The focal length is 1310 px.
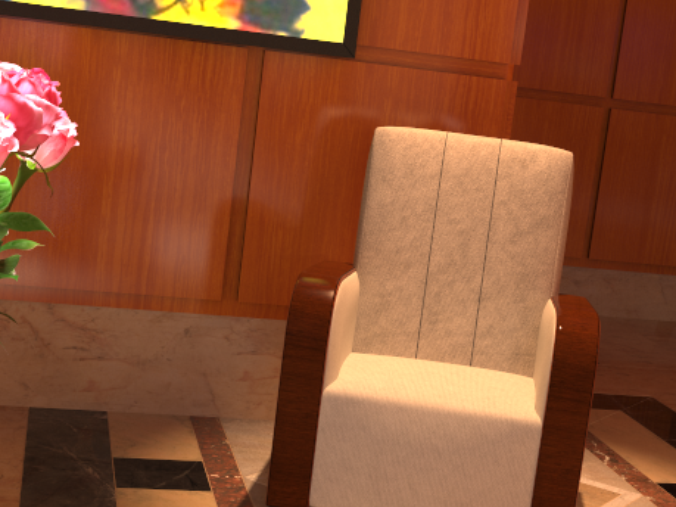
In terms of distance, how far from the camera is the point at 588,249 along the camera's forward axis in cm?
653

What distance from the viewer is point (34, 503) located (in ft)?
10.2

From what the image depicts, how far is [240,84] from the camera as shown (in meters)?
3.82

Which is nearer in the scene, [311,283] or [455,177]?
[311,283]

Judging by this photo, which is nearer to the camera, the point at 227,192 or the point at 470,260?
the point at 470,260

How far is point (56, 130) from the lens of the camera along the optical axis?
45.7 inches

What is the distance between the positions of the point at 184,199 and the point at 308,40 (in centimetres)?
59

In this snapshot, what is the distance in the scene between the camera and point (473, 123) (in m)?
3.97

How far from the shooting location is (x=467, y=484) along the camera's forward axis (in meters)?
3.07

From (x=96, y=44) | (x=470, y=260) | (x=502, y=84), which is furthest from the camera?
(x=502, y=84)

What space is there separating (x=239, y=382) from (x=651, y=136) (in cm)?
322

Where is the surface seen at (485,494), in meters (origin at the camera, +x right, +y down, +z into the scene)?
(0.35, 0.57, 3.07)

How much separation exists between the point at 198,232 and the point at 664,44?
336cm

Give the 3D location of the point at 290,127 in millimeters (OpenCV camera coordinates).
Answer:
(-139, -372, 3867)

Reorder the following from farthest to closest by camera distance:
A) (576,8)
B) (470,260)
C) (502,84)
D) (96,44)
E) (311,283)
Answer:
1. (576,8)
2. (502,84)
3. (96,44)
4. (470,260)
5. (311,283)

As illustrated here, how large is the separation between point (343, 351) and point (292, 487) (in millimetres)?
381

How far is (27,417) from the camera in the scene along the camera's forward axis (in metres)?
3.79

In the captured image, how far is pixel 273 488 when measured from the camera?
124 inches

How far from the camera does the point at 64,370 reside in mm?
3891

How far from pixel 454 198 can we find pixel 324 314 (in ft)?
1.86

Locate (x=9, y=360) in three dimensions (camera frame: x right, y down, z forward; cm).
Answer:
(-96, 31, 386)

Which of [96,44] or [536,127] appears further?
[536,127]

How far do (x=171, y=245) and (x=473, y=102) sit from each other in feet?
3.31
